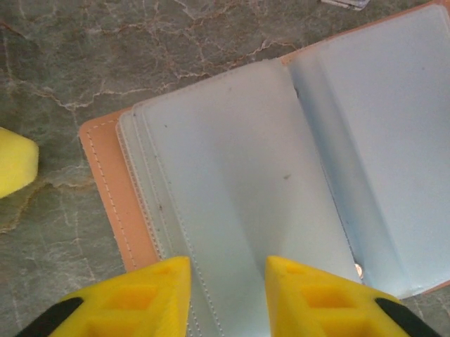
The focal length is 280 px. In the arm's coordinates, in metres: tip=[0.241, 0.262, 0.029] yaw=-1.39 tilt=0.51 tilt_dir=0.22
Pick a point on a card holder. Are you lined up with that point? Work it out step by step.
Card holder: at (102, 182)
Spot straight below the gripper: (229, 268)
Gap right in the image ≈ -0.049 m
Gap up in the image ≈ 0.029 m
Image right, in the arm's axes = (cos(yaw), sin(yaw)) = (cos(-1.39), sin(-1.39)) = (0.180, -0.984)
Image up, in the arm's axes = (-sin(yaw), cos(yaw)) = (0.984, 0.180)
Move = gap right × image right + gap up × image up = -0.049 × (0.180, -0.984) + 0.029 × (0.984, 0.180) = (0.020, 0.053) m
Goal = tip + move = (0.241, 0.262) + (0.020, 0.053) = (0.261, 0.315) m
Length of the move = √(0.020² + 0.053²) = 0.057 m
Lined up (within 0.02 m)? 0.057 ≥ 0.02, so no
